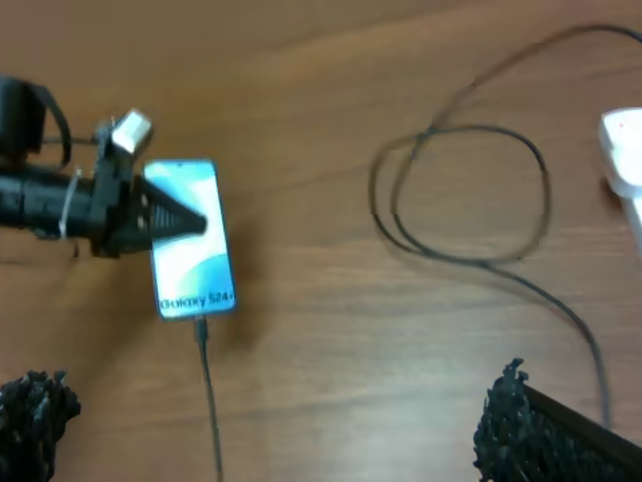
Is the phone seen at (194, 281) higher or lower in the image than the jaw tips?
Higher.
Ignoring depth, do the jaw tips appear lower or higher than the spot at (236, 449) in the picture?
Higher.
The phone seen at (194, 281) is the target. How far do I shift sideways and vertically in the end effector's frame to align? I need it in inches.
Left 3.2in and down 5.4in.
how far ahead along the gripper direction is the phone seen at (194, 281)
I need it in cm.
28.7cm.
